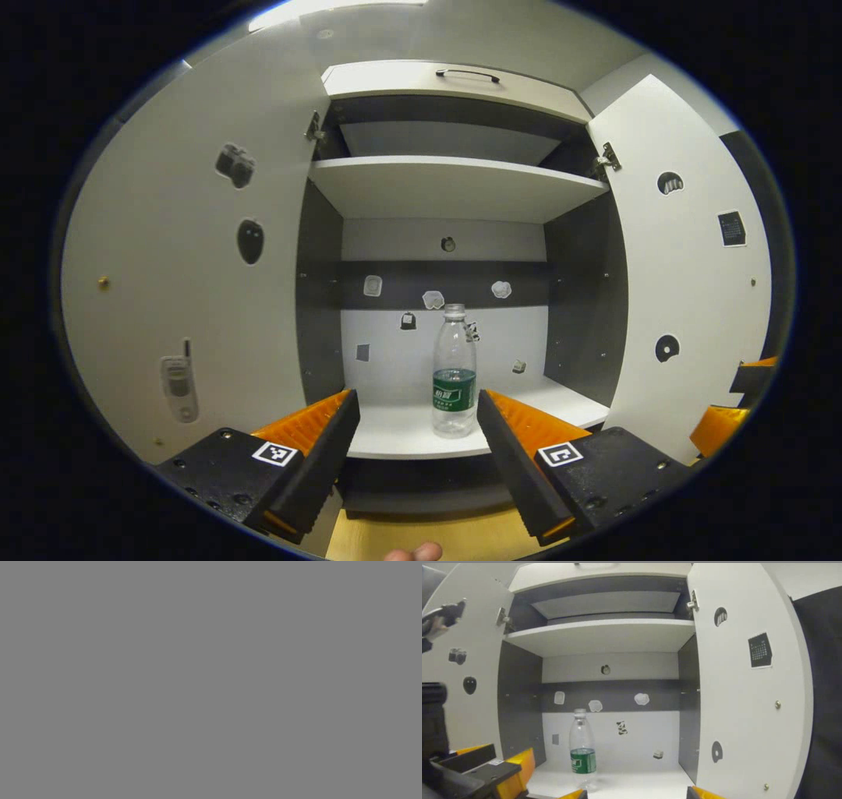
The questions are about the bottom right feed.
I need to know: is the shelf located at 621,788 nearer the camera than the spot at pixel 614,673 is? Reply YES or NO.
YES
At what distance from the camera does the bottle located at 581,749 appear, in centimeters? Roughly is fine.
40 centimeters
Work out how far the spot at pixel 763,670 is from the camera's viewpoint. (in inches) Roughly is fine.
7 inches
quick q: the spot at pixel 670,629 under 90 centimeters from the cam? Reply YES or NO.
YES
